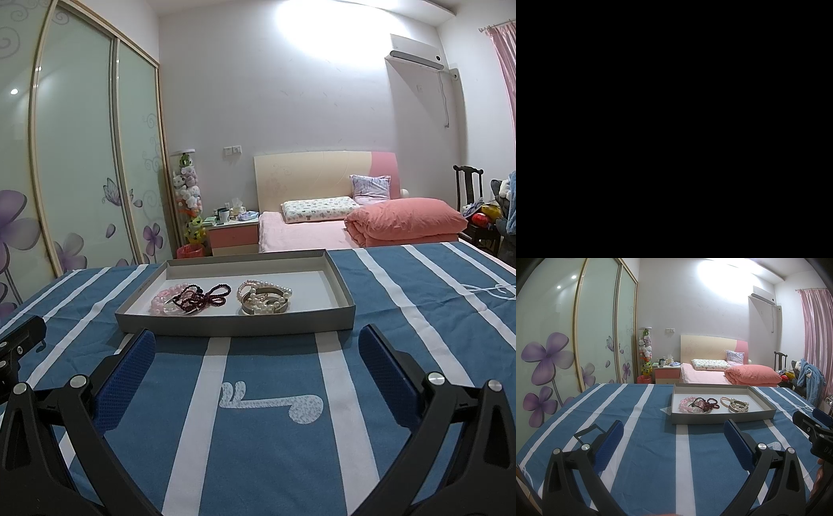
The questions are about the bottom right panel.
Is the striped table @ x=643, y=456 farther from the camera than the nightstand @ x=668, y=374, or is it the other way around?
The nightstand
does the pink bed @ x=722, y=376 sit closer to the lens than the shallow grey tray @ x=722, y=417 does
No
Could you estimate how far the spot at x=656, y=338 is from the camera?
~221.5 centimeters
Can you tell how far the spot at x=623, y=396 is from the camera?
~42.9 centimeters
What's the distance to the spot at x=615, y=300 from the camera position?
~117.5 centimeters
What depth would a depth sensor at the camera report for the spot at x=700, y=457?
~19.8 centimeters
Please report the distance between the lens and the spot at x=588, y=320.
~78.7 centimeters
